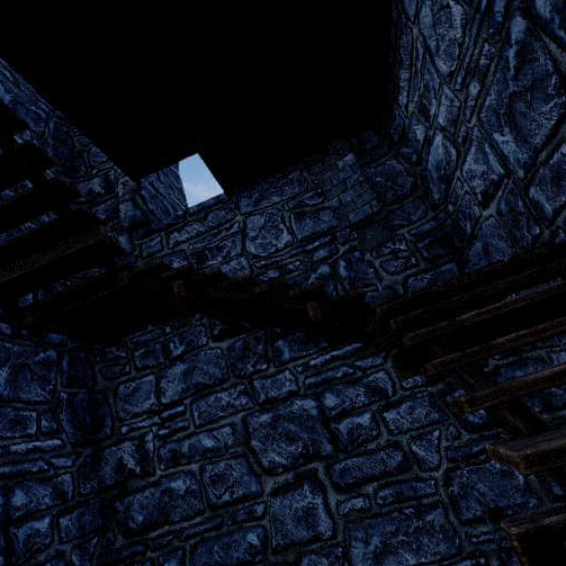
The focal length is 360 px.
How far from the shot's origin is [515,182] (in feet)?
11.0

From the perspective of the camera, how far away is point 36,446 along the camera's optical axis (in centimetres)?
444

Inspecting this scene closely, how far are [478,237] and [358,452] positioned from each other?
3.03m

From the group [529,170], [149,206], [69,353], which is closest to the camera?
[529,170]

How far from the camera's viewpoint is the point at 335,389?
16.0 ft

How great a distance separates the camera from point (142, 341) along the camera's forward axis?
18.9 feet

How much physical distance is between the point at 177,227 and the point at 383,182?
3.56 meters

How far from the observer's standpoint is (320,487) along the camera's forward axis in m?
4.56

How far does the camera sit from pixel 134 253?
6348 millimetres

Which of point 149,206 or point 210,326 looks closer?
point 210,326

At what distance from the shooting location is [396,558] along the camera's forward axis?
418 centimetres

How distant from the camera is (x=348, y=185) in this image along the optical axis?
5.69 m

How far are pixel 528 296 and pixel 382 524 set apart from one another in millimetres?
3453

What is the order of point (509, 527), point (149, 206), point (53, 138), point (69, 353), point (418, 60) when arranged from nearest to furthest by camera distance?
1. point (509, 527)
2. point (418, 60)
3. point (69, 353)
4. point (149, 206)
5. point (53, 138)

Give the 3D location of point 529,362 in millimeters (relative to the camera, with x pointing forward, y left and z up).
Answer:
(4319, -2829, -912)

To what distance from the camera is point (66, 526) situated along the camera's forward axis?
4.48 m

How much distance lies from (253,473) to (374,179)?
15.2 ft

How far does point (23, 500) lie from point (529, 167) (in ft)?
20.3

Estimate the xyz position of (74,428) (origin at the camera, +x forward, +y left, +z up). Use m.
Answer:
(5.12, 3.01, -2.09)

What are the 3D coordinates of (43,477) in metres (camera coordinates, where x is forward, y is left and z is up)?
(4.39, 2.97, -2.40)

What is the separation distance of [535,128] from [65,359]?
633 centimetres

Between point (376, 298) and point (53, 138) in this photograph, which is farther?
point (53, 138)

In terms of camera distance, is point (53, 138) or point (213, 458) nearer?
point (213, 458)
